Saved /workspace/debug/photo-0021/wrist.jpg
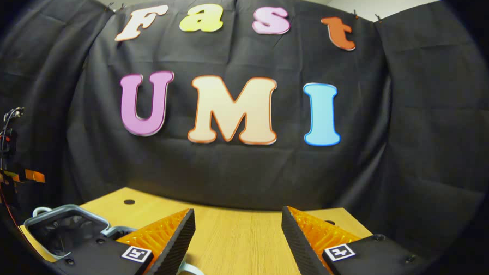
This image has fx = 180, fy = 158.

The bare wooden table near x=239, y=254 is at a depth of 16.7 inches.
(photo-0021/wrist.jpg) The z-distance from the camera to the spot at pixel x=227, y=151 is 27.9 inches.
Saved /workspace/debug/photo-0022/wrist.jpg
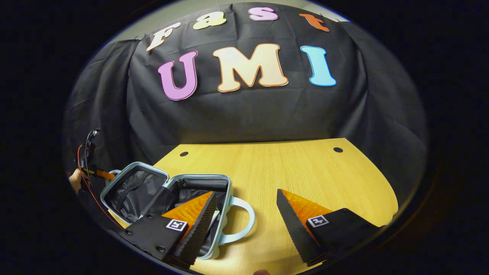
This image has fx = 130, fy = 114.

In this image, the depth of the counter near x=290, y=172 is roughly 17.6 inches.
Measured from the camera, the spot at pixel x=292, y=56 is 18.8 inches away.
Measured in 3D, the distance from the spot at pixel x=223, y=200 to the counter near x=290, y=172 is 11.0 inches.
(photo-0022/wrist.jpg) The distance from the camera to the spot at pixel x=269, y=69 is 20.6 inches.
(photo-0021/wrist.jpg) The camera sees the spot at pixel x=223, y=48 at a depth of 28.0 inches.
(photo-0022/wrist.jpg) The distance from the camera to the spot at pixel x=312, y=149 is 22.6 inches.
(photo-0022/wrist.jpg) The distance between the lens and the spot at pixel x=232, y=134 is 27.3 inches.
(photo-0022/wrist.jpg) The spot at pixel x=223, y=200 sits 12.6 inches from the camera.
